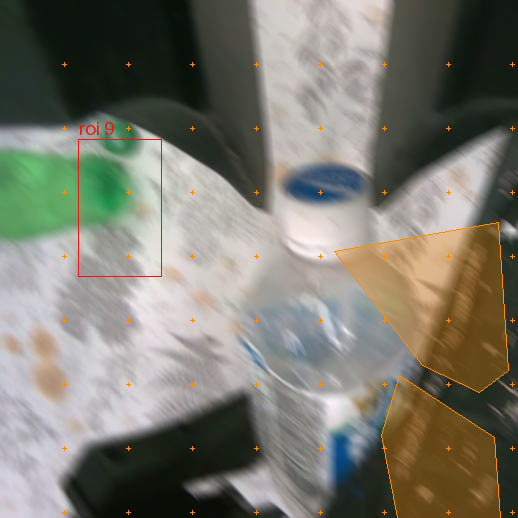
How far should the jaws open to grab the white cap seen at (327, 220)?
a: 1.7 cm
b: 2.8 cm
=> b: 2.8 cm
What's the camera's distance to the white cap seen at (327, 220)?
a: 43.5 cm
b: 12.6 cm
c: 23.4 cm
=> b: 12.6 cm
